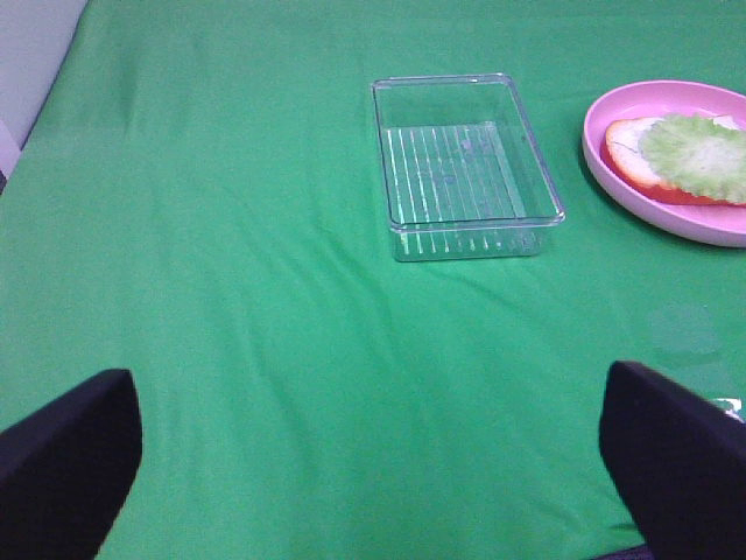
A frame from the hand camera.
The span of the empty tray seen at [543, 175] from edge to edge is 14.0 centimeters.
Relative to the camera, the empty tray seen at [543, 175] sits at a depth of 46.4 centimeters.
